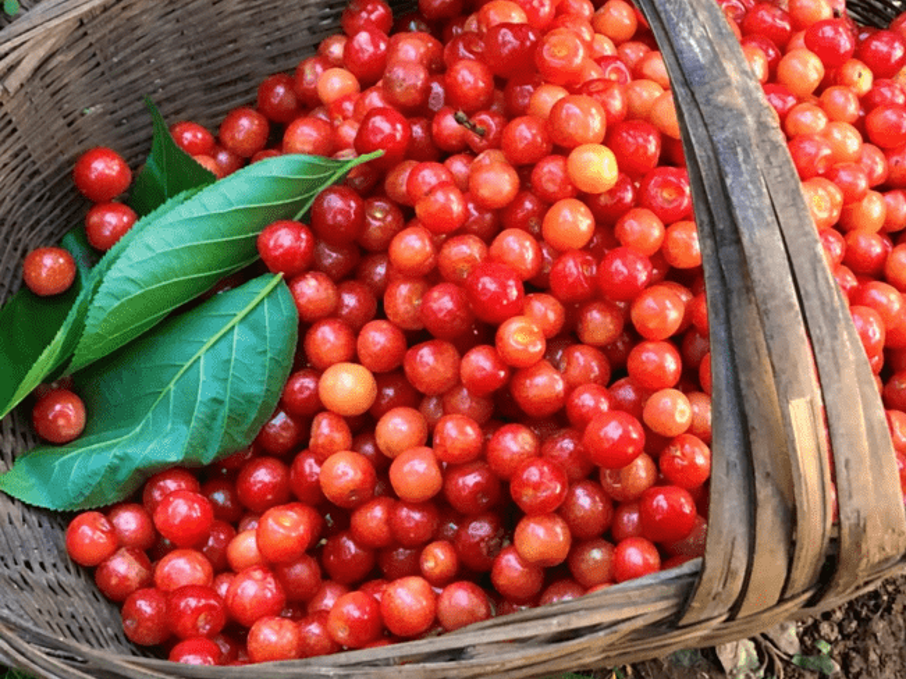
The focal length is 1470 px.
Operator: Could you tell me how long the green cherry leaf @ <198, 246> is in the real world? Reply in plain English.
Robot: That's around 3.8 inches.
